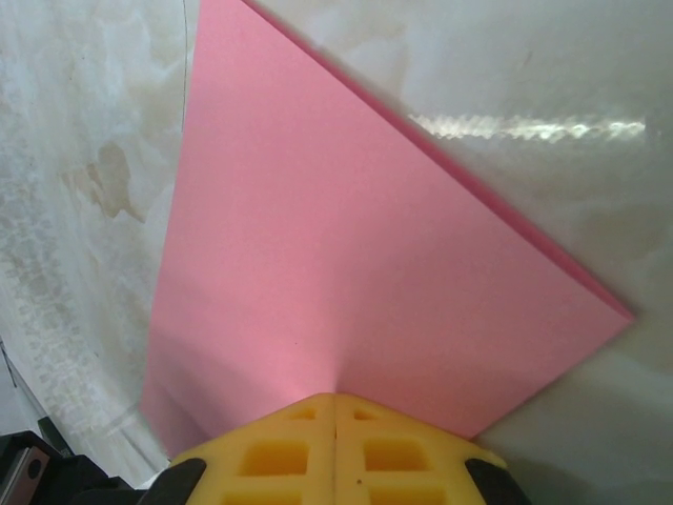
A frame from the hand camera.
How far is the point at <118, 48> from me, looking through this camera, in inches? 4.6 inches
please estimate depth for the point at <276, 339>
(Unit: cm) 10.1 centimeters
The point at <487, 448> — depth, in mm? 69 millimeters
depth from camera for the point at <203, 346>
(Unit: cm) 12.9 centimeters
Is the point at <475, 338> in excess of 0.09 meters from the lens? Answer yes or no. no
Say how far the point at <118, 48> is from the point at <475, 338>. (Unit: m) 0.122 meters
